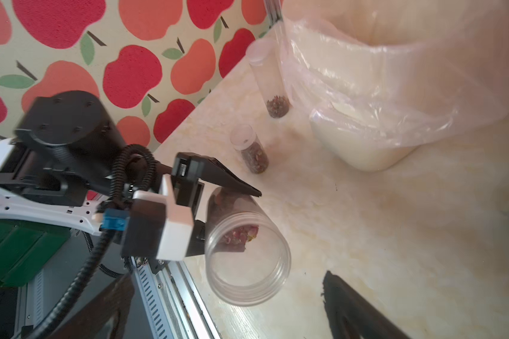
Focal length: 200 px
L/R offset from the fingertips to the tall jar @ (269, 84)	94 millimetres right
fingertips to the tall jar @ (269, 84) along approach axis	430 millimetres
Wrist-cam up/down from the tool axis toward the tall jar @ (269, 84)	up
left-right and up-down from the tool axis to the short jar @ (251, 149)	48 millimetres right, then 58 millimetres down
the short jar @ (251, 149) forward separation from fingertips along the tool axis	334 millimetres
